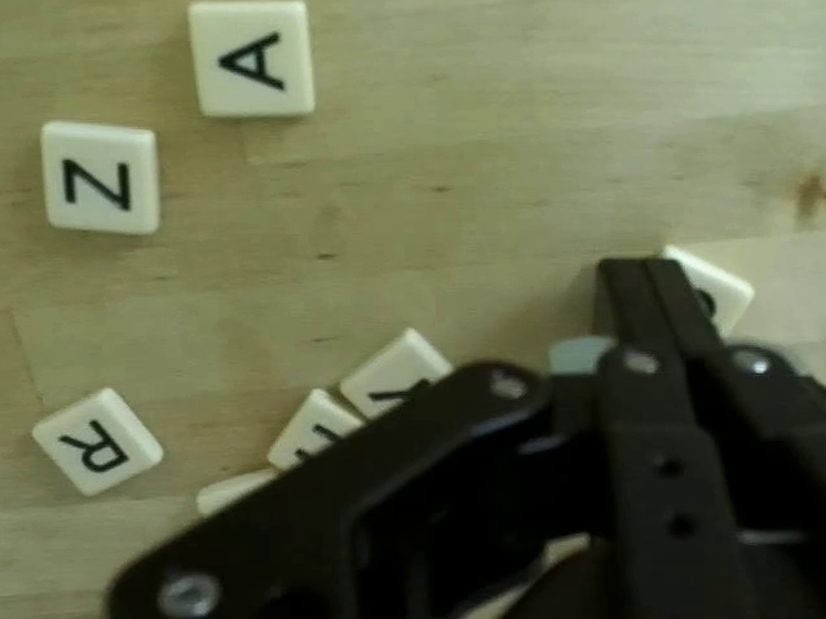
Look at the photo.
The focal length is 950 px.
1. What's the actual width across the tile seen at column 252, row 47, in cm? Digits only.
1.9
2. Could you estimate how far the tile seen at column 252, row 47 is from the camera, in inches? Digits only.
6.1
